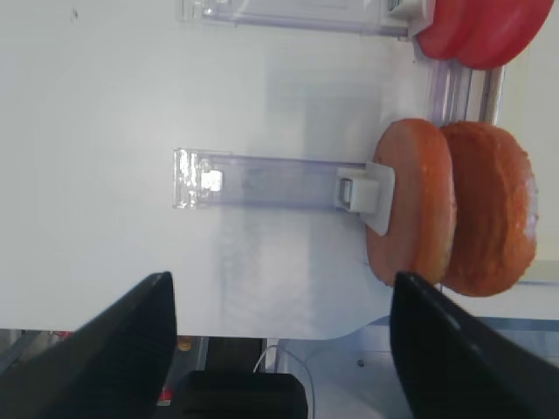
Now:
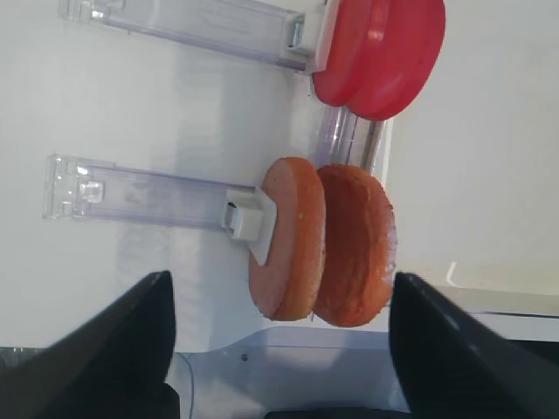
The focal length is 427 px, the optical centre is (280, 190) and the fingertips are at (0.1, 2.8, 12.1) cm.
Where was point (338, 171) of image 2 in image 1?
[457, 128]
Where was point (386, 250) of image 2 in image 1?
[526, 199]
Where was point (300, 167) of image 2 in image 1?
[418, 123]
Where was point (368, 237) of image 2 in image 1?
[503, 188]
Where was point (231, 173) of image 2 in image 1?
[340, 151]
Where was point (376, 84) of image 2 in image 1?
[492, 24]
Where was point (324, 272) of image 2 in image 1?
[456, 229]
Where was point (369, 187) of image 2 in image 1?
[497, 136]
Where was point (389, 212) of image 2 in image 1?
[524, 159]
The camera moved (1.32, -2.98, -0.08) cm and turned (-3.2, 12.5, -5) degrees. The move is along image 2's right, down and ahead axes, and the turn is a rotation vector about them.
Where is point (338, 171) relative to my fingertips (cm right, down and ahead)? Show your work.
In image 1: (457, 128)
Lens distortion: small
Without the rotation = (457, 128) rotated by (3.2, -12.5, 5) degrees = (362, 119)
Parallax in y = 119 - 171 = -52 px
Pixels from centre = 119 - 190 = -71 px
Depth = (focal length * move down - pixels from centre * move ahead) / parallax = (427 * (-2.98) - (-71) * (-0.08)) / (-52) = (-1272.46 - 5.68) / (-52) = -1278.14 / (-52) = 24.6 cm
Right of the camera = (x - centre x) * depth / focal length = (338 - 280) * 24.6 / 427 = 3.3 cm
Down from the camera = (y - centre y) * depth / focal length = (171 - 190) * 24.6 / 427 = -1.1 cm
Offset = (right, down, depth) - fingertips = (3.3, -1.1, 24.6) - (0.1, 2.8, 12.1) = (3.2, -3.9, 12.5) cm
Between the fingers? no
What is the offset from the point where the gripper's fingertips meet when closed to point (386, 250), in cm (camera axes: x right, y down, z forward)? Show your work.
In image 1: (526, 199)
Lens distortion: small
Without the rotation = (526, 199) rotated by (3.2, -12.5, 5) degrees = (414, 191)
Parallax in y = 191 - 250 = -59 px
Pixels from centre = 191 - 190 = 1 px
Depth = (focal length * move down - pixels from centre * move ahead) / parallax = (427 * (-2.98) - 1 * (-0.08)) / (-59) = (-1272.46 - (-0.08)) / (-59) = -1272.38 / (-59) = 21.6 cm
Right of the camera = (x - centre x) * depth / focal length = (386 - 280) * 21.6 / 427 = 5.4 cm
Down from the camera = (y - centre y) * depth / focal length = (250 - 190) * 21.6 / 427 = 3.0 cm
Offset = (right, down, depth) - fingertips = (5.4, 3.0, 21.6) - (0.1, 2.8, 12.1) = (5.3, 0.2, 9.5) cm
Between the fingers? no
